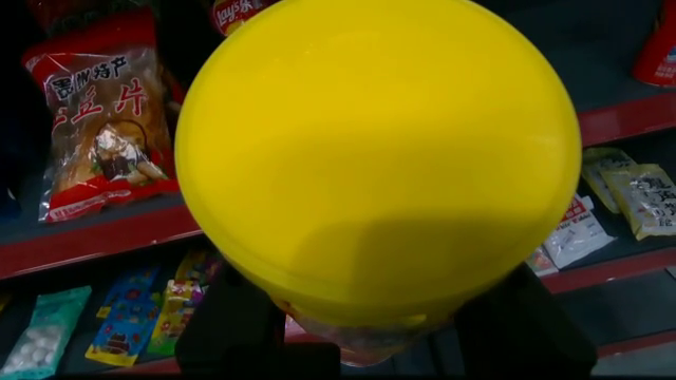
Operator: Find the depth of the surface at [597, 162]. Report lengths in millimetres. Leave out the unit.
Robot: 822
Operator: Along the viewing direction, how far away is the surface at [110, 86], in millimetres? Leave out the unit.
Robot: 436
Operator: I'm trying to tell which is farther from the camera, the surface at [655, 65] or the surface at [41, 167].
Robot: surface at [41, 167]
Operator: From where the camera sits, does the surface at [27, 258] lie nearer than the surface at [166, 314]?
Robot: yep
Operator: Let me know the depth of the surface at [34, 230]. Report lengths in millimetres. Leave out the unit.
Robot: 428
